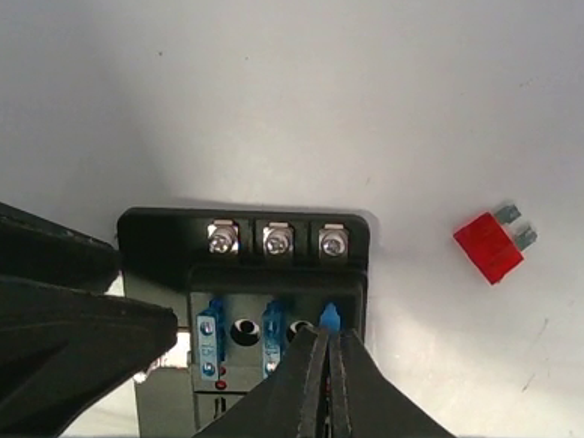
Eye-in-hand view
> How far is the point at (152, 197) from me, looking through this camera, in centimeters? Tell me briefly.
Its depth is about 17.1 centimeters.
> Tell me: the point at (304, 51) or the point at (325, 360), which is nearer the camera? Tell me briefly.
Pretty sure it's the point at (325, 360).
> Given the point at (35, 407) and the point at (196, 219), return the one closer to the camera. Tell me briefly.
It's the point at (35, 407).
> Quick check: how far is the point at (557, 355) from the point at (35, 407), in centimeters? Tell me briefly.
It's about 14.4 centimeters.
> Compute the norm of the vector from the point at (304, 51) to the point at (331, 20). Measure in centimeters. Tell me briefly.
I'd say 1.0 centimeters.
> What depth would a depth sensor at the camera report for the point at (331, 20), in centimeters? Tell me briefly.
I'd say 15.2 centimeters.
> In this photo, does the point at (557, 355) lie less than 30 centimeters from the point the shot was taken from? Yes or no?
yes
